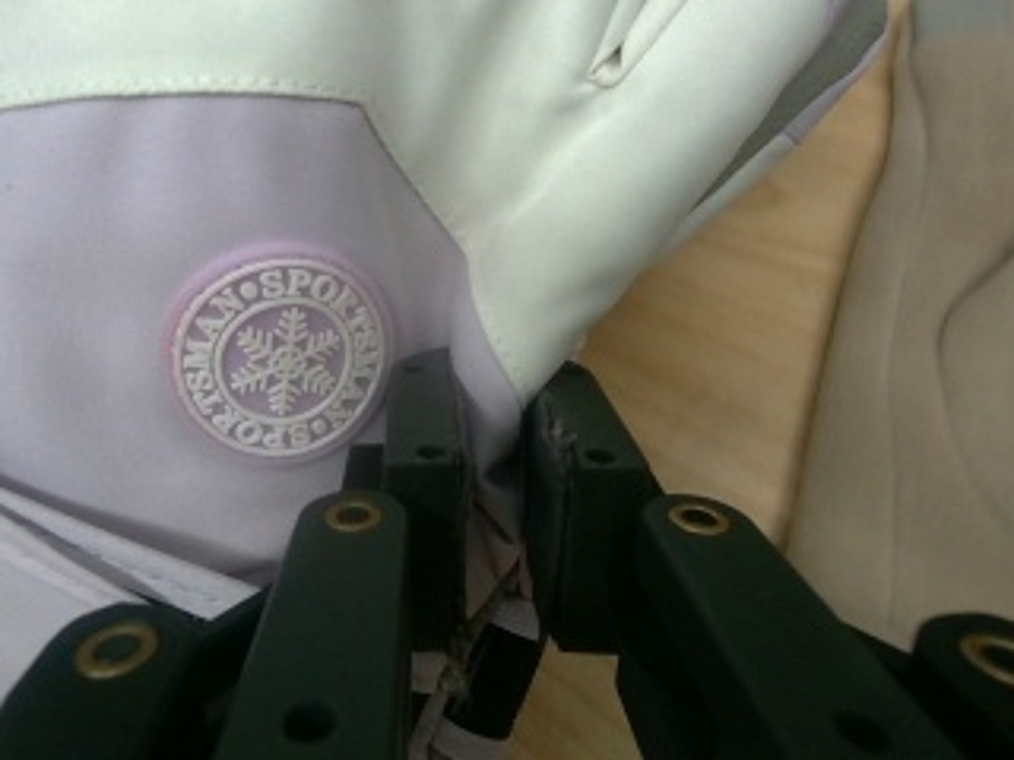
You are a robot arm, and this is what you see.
Do you know how wide the round lilac snowflake badge at (283, 362) is? 29 millimeters.
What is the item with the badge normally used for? Keeping a hand warm and protected.
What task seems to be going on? The gripper seems to be grasping a white and lilac glove.
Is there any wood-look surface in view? Yes, light brown wood grain.
